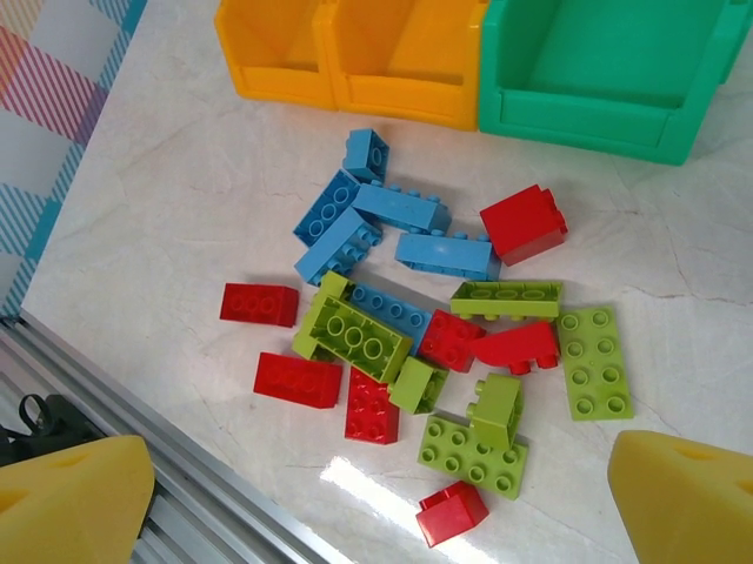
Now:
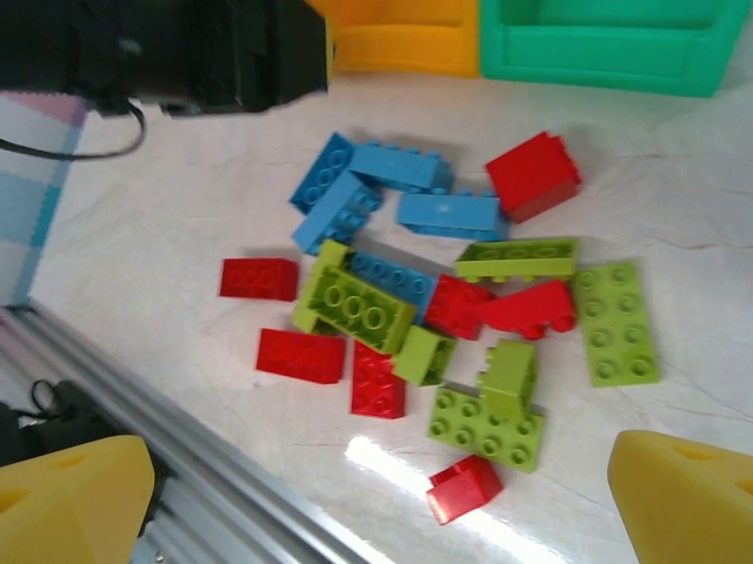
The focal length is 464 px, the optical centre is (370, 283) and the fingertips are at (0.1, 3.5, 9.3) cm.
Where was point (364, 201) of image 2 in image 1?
[365, 237]
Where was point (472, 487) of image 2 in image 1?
[460, 512]
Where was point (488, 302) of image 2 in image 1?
[480, 338]
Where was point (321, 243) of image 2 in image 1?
[324, 275]
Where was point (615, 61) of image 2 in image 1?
[599, 129]
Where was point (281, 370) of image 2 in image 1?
[278, 393]
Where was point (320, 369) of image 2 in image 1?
[317, 394]
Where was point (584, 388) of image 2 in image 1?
[565, 421]
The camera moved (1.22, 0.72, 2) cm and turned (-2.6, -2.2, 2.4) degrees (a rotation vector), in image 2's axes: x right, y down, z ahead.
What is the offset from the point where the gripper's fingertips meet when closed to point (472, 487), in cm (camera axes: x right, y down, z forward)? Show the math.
Match in image 1: (460, 512)
Lens distortion: small
Corrected for the turn = (460, 512) rotated by (2.6, 2.2, -2.4) degrees = (486, 484)
Disparity in x = 486 - 472 = 14 px
Pixels from centre = 486 - 370 = 116 px
Depth = (focal length * move right - pixels from centre * move ahead) / disparity = (464 * 1.22 - 116 * 2) / 14 = (566.08 - 232) / 14 = 334.08 / 14 = 23.9 cm
Right of the camera = (x - centre x) * depth / focal length = (472 - 370) * 23.9 / 464 = 5.3 cm
Down from the camera = (y - centre y) * depth / focal length = (487 - 283) * 23.9 / 464 = 10.5 cm
From the fingertips = (right, down, depth) - fingertips = (5.3, 10.5, 23.9) - (0.1, 3.5, 9.3) = (5.2, 7.0, 14.6) cm
Would the fingertips close on that exact spot? no
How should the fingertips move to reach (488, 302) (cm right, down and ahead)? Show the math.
Match in image 1: (480, 338)
Lens distortion: small
Corrected for the turn = (480, 338) rotated by (2.6, 2.2, -2.4) degrees = (500, 312)
Disparity in x = 500 - 488 = 12 px
Pixels from centre = 500 - 370 = 130 px
Depth = (focal length * move right - pixels from centre * move ahead) / disparity = (464 * 1.22 - 130 * 2) / 12 = (566.08 - 260) / 12 = 306.08 / 12 = 25.5 cm
Right of the camera = (x - centre x) * depth / focal length = (488 - 370) * 25.5 / 464 = 6.5 cm
Down from the camera = (y - centre y) * depth / focal length = (302 - 283) * 25.5 / 464 = 1.0 cm
From the fingertips = (right, down, depth) - fingertips = (6.5, 1.0, 25.5) - (0.1, 3.5, 9.3) = (6.4, -2.5, 16.2) cm
Would the fingertips close on that exact spot? no
